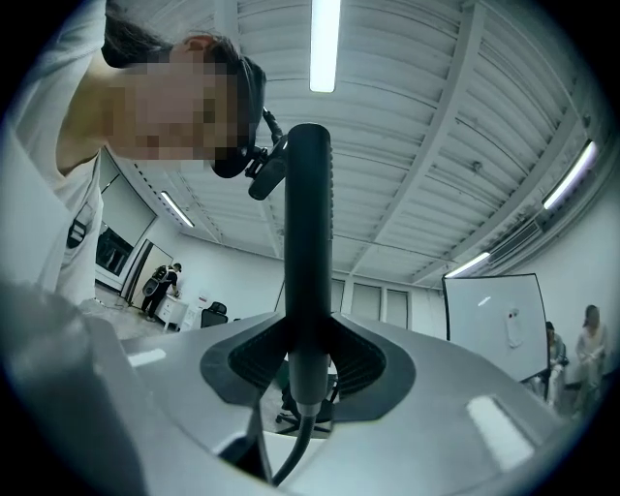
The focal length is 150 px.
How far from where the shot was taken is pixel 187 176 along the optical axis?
218.8 cm

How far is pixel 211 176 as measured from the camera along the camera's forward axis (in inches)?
83.58

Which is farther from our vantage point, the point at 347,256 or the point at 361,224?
the point at 347,256

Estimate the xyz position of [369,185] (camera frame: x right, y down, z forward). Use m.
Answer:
(0.741, -0.743, 1.726)

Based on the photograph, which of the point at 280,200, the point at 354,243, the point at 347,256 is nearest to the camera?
the point at 280,200

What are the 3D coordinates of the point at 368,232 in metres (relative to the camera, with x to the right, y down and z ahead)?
(1.001, -0.207, 2.464)

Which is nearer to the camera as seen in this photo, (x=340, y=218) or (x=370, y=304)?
(x=340, y=218)

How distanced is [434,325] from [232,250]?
239.51 inches

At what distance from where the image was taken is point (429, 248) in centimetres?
238.3

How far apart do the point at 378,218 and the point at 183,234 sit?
5.95 meters

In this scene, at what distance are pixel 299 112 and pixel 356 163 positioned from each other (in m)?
0.82

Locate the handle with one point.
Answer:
[308,243]

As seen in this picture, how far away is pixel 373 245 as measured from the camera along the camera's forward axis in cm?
238.7

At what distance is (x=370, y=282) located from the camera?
3.73 metres

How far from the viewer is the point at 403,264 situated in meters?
3.09

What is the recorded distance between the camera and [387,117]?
103.7 centimetres

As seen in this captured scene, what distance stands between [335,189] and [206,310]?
2.84 m

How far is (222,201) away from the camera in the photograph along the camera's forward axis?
261.5cm
